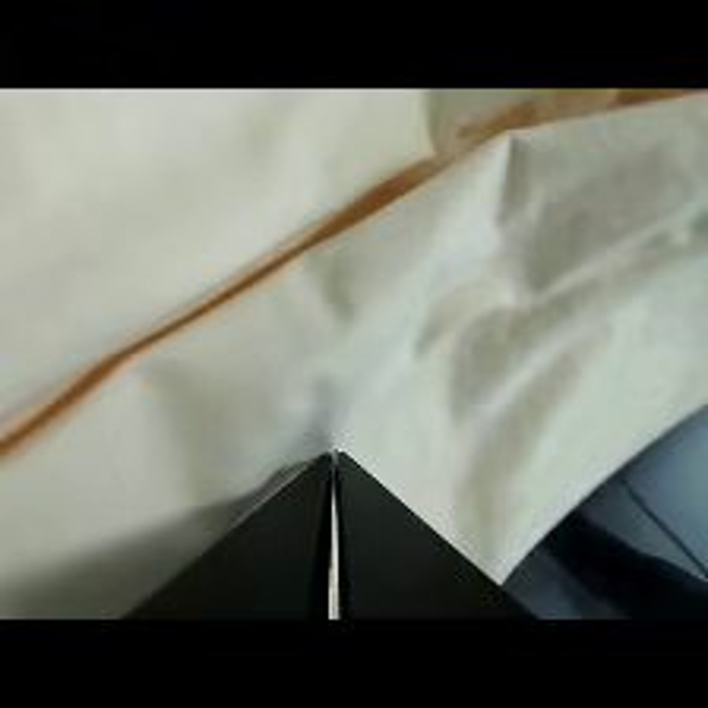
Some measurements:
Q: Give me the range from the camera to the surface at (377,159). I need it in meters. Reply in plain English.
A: The surface at (377,159) has a depth from the camera of 0.205m.
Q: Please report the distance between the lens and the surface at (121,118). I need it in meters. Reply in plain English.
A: The distance from the camera to the surface at (121,118) is 0.163m.
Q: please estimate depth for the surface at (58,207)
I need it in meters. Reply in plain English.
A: The picture puts the surface at (58,207) at a depth of 0.159m.
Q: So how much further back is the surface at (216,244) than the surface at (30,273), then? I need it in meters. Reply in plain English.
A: Relative to the camera, the surface at (216,244) is deeper than the surface at (30,273) by 0.024m.
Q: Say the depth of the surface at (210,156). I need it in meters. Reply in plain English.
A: The z-distance from the camera to the surface at (210,156) is 0.176m.
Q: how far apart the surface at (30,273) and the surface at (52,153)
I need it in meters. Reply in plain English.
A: The distance separating the surface at (30,273) and the surface at (52,153) is roughly 0.025m.
